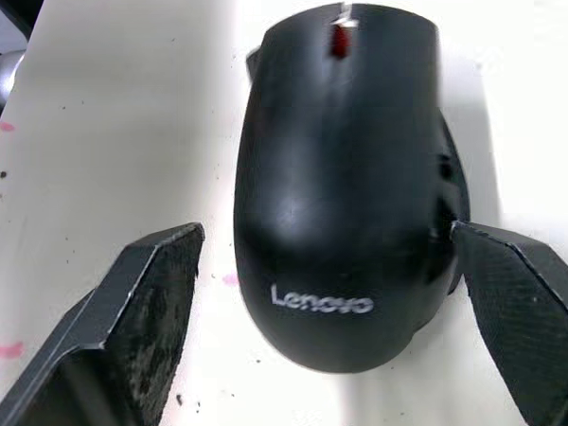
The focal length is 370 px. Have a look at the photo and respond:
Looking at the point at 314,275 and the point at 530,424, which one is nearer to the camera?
the point at 530,424

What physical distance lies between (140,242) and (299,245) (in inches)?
1.46

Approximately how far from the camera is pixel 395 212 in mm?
93

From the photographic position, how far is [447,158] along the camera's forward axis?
11.5 centimetres

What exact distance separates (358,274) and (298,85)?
58mm

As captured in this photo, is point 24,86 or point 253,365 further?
point 24,86

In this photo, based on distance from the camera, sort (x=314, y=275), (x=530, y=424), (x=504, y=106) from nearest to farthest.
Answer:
(x=530, y=424) → (x=314, y=275) → (x=504, y=106)

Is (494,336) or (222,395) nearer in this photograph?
(494,336)

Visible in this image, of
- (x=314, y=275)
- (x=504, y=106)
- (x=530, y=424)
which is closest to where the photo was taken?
(x=530, y=424)

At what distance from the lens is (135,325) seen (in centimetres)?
6.3

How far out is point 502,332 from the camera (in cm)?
7.7

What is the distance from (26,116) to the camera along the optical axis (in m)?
0.17

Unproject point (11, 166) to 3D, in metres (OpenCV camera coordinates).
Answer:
(-0.116, -0.020, 0.159)

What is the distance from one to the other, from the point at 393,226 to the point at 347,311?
2.4 centimetres

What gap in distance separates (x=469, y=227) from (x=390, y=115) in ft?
0.12

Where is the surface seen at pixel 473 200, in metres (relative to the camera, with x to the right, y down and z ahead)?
(0.071, -0.005, 0.136)

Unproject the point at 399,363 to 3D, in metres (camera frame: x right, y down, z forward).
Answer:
(0.036, 0.047, 0.114)

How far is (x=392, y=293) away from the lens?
91 mm

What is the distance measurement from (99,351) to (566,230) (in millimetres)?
146

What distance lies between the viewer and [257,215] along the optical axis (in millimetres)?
100

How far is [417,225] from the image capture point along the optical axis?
0.304 ft

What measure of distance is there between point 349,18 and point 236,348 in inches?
4.38

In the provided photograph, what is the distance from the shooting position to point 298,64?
0.11 meters
